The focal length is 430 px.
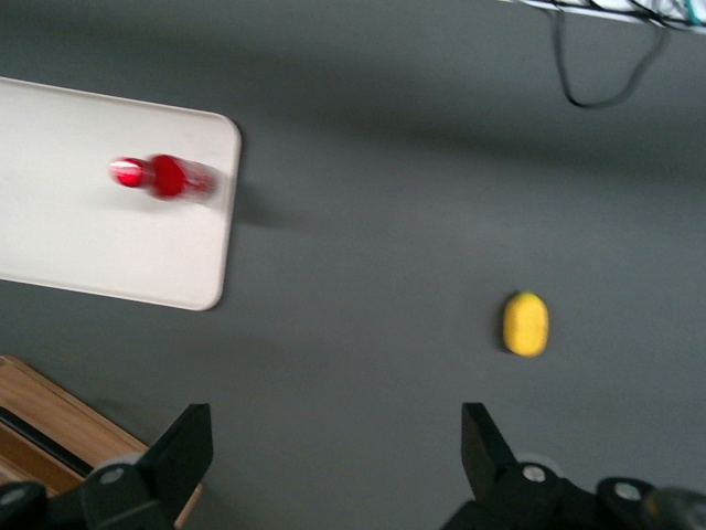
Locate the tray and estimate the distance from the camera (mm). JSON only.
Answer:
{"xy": [77, 222], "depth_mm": 570}

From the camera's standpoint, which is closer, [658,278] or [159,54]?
[159,54]

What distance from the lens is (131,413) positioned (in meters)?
0.604

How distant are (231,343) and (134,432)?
19.5cm

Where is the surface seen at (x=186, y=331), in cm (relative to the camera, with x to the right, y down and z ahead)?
(-23.9, 9.2, 59.2)

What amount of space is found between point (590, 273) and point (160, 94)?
0.631 meters

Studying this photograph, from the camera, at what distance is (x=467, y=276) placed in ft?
1.932

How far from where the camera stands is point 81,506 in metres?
0.090

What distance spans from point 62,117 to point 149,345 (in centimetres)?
32.3

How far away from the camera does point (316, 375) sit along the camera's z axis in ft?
1.975

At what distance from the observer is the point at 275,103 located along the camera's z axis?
557mm

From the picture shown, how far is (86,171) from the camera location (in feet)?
1.845

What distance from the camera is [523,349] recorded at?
0.560 metres

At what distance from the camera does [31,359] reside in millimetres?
593

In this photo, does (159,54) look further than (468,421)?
Yes

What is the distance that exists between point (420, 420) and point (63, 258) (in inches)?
21.51

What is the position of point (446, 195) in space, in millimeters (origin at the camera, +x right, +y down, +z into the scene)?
(119, -94, 575)

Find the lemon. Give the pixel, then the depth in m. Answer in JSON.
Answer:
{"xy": [525, 322], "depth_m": 0.550}

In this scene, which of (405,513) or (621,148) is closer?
(621,148)
